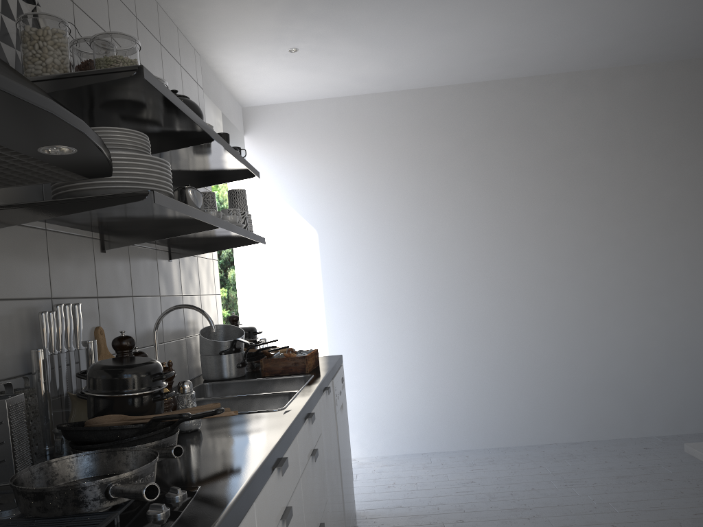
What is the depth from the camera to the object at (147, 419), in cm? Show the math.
Edge pixels: (85, 424), (236, 411)
True size parallel to the image plane ≈ 33.9 cm
Size in pixels = sqrt((236 - 85)^2 + (424 - 411)^2) = 152 px
Focal length ≈ 610 px
Distance from the camera = focal length * true size / size in pixels = 610 * 33.9 / 152 = 136.0 cm
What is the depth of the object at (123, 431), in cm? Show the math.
Edge pixels: (57, 426), (190, 415)
True size parallel to the image plane ≈ 29.6 cm
Size in pixels = sqrt((190 - 57)^2 + (426 - 415)^2) = 133 px
Distance from the camera = focal length * true size / size in pixels = 610 * 29.6 / 133 = 135.8 cm
